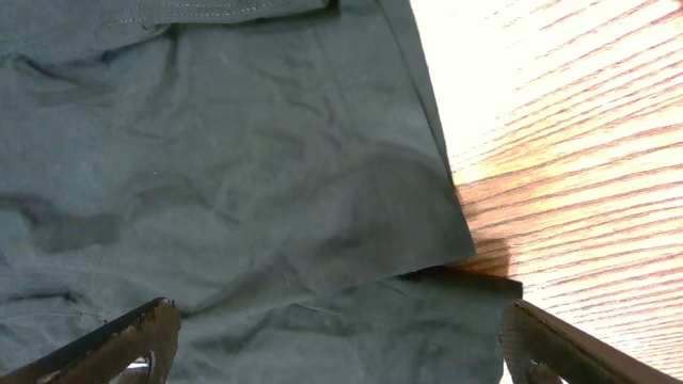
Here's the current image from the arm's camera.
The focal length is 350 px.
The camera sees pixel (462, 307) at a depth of 211 mm.
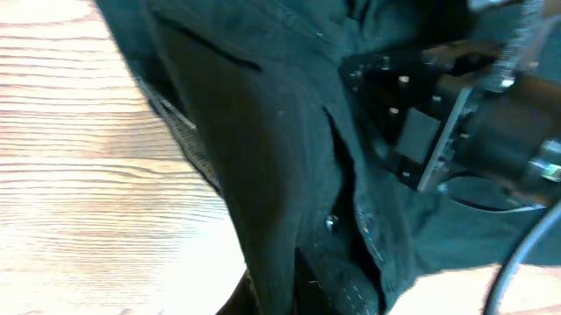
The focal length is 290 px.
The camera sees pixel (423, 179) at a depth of 153 mm.
